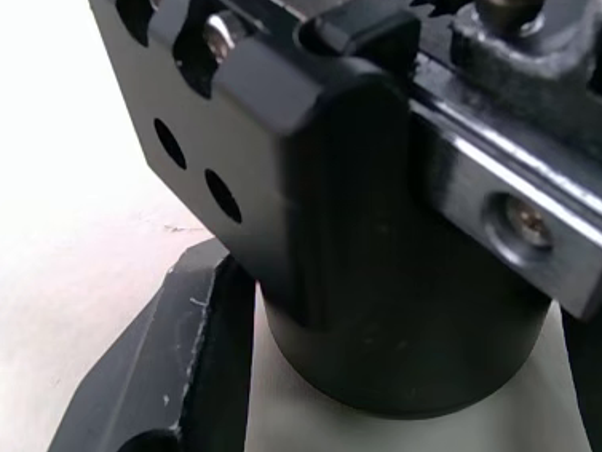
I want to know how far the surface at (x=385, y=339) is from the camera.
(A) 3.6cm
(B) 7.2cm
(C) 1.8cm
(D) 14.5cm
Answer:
(B)
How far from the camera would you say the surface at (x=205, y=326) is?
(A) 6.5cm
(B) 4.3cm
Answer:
(A)
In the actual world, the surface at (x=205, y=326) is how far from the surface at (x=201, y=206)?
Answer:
1.2cm
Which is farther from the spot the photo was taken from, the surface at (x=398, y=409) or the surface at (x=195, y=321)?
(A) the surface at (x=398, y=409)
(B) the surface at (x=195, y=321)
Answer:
(A)
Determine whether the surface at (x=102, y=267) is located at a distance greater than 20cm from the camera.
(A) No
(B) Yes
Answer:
(A)
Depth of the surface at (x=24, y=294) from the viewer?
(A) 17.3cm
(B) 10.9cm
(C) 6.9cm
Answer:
(B)
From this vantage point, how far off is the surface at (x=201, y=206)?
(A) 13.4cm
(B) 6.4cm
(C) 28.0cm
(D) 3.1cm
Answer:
(B)
